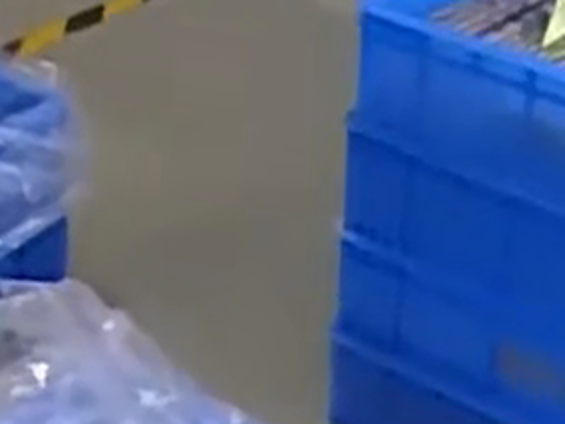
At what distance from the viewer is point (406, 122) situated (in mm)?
1174

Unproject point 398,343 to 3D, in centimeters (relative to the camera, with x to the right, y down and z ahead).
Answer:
(9.7, 10.9, 127.0)

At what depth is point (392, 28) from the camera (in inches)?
45.34

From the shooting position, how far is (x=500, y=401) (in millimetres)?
1225

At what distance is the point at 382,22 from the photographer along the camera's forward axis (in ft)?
3.789

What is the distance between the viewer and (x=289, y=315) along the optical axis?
1.749m

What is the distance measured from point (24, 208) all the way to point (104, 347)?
51.7 centimetres

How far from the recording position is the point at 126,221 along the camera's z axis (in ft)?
5.920

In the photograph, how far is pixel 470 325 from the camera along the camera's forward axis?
120.3 centimetres

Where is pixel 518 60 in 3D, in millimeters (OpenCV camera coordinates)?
(170, -109, 1090)

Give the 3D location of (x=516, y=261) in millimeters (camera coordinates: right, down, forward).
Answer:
(176, 38, 1142)

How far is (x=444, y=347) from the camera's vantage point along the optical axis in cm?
123.3

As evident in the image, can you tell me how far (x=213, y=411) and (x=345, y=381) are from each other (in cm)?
49.1

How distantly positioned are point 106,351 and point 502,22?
1.600 feet

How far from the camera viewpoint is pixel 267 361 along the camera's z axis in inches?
68.76
